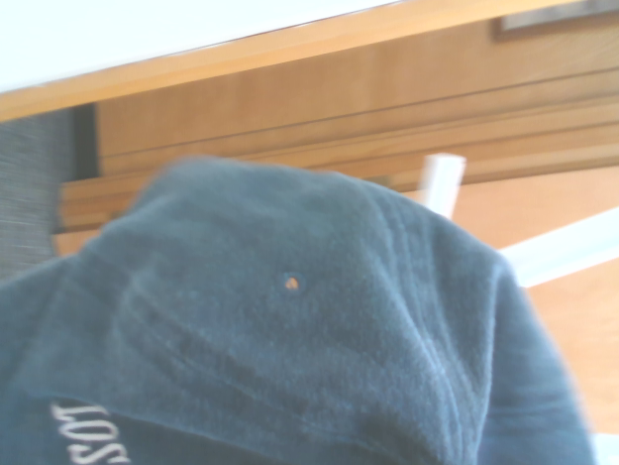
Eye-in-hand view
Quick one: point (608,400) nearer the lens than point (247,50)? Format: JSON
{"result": false}
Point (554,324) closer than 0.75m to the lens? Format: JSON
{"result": false}
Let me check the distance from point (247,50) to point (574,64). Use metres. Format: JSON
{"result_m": 1.06}
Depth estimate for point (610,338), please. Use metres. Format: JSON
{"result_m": 1.32}
